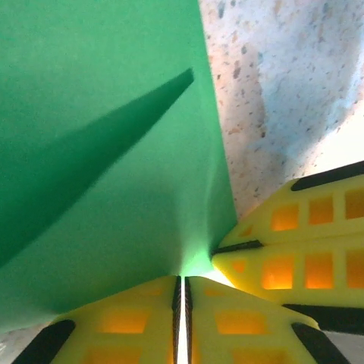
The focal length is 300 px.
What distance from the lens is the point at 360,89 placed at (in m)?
0.136

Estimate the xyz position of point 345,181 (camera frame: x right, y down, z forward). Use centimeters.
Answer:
(5.1, 0.0, 9.2)

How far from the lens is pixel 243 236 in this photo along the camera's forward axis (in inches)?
4.07

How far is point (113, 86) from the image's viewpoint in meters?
0.058

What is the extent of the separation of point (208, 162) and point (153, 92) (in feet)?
0.096

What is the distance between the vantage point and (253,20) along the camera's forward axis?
0.077 meters

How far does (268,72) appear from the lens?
0.295 ft

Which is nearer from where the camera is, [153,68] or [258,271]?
[153,68]

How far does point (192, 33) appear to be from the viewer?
0.218 feet

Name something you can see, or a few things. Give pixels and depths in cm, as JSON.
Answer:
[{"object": "paper", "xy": [72, 136], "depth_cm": 5.7}]

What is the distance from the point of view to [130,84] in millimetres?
61

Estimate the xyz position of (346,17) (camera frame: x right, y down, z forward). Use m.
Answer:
(0.058, -0.059, 0.104)

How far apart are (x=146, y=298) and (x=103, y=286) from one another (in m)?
0.012

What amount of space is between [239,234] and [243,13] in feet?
0.227

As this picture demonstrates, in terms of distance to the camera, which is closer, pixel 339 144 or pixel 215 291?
pixel 215 291

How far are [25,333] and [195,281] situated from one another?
1.76 inches

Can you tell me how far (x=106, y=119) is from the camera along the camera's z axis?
0.060 metres

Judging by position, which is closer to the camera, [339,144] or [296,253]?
[296,253]
